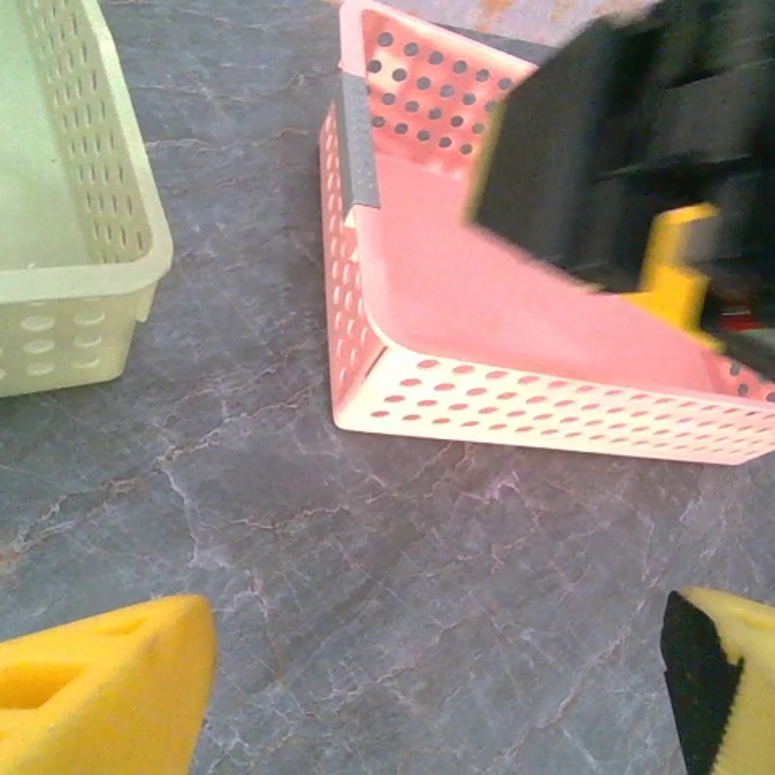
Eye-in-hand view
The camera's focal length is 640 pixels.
Relative to the green basket at [16, 305], is steering to the left a move away from or toward it?
toward
Hit the pink basket at [565, 412] sideways toward the farthest side edge of the frame. Which way is that, right or left?
left
